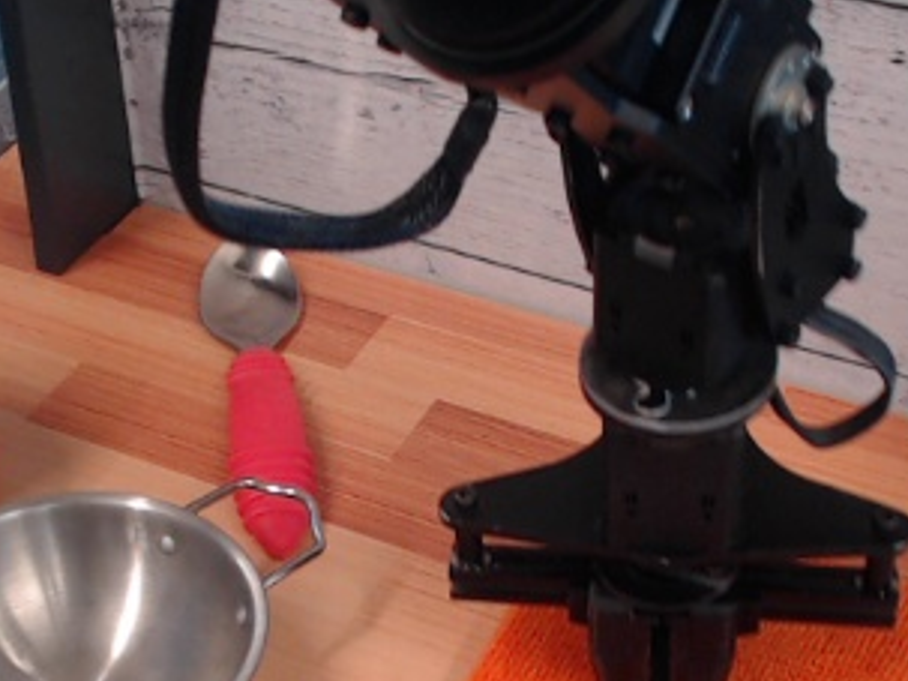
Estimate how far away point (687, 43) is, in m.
0.29
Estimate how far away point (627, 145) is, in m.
0.29
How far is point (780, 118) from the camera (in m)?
0.31
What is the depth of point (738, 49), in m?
0.28
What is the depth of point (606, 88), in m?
0.27
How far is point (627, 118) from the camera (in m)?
0.28
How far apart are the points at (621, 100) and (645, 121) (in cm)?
0.5
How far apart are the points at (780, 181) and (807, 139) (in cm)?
0.9
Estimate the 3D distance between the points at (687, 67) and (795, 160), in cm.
4.0
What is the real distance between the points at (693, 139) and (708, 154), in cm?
0.7
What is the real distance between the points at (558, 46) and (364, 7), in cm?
3.9
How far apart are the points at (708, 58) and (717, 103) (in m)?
0.007
